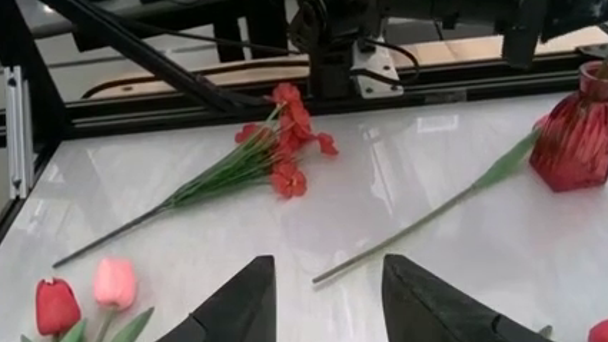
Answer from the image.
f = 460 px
Prompt: From the camera's view, if the gripper moved a little leftward, would the space between it and the pink tulip @ (113,282) get smaller or larger?
Response: smaller

Prompt: If the next step is grabbing the red tulip @ (56,302), which way, right or left in the camera image, should the gripper head?
Response: left

Prompt: If you were moving the pink tulip @ (113,282) instead, would you move it left or right, as the camera sees it, to put it dead centre?
Response: right

